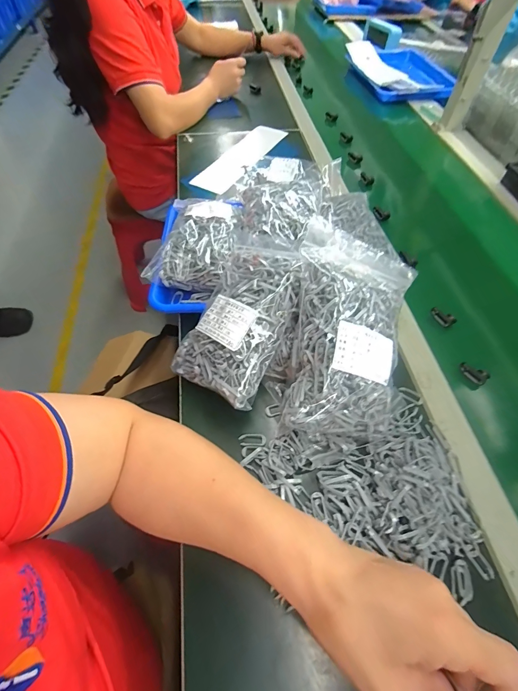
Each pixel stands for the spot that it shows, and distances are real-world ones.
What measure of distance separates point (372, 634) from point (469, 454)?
242 millimetres

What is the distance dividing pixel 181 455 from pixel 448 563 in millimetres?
273

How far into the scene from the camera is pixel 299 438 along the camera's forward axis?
37.8 centimetres

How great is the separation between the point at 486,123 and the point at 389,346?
76.9cm

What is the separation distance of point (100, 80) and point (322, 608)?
3.528ft

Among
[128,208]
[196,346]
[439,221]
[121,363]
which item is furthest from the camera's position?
[128,208]

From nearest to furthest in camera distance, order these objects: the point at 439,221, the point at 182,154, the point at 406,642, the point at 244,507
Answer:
the point at 406,642
the point at 244,507
the point at 182,154
the point at 439,221

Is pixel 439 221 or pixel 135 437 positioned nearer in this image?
pixel 135 437

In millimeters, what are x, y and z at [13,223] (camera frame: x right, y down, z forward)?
(-1345, -666, 1825)

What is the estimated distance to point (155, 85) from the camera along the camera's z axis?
0.71m

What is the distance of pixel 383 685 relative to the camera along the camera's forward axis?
0.667 feet

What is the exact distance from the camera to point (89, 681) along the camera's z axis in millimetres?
261

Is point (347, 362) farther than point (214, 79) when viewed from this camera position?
No

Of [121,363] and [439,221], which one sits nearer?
[121,363]

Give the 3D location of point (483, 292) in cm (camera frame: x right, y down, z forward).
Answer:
(62.0, -14.8, 92.4)

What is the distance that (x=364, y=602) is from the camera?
0.22 meters

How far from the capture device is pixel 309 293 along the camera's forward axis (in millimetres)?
357

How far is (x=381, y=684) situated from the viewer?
0.667 feet

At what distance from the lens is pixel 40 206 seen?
1908 mm

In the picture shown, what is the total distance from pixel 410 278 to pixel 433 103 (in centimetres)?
77.1

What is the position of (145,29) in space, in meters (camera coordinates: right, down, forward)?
(-0.249, -0.694, 0.735)

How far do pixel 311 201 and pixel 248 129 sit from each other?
17.98 inches

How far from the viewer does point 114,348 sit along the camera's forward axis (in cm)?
70.8
